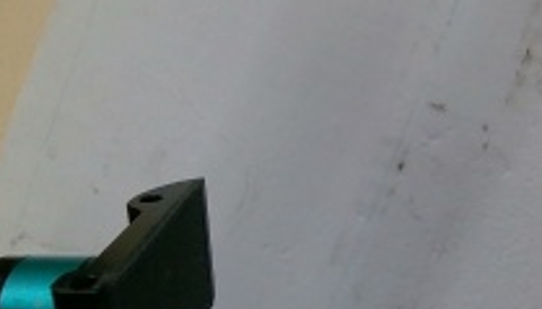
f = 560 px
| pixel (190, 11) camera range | 30 centimetres |
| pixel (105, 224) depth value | 30 centimetres |
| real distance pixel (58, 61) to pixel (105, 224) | 9 centimetres |
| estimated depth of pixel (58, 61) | 32 centimetres |
